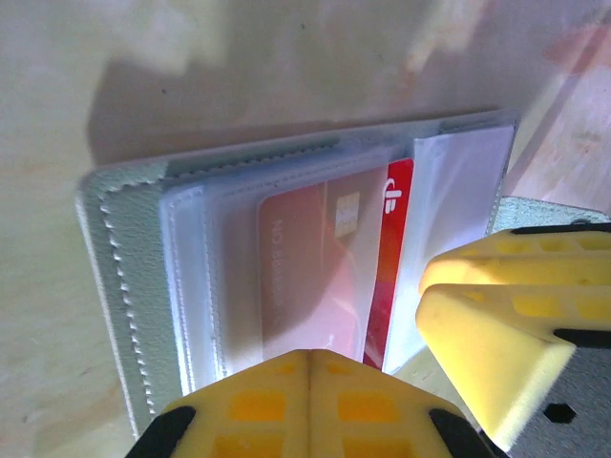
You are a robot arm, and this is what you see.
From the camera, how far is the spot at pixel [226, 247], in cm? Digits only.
7.7
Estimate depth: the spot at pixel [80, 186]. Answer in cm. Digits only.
6.2
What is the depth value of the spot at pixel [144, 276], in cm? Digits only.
7.3
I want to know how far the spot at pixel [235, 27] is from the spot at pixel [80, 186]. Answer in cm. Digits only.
3.9
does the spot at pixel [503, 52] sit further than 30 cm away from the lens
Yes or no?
no
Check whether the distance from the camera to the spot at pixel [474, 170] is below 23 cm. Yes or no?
yes
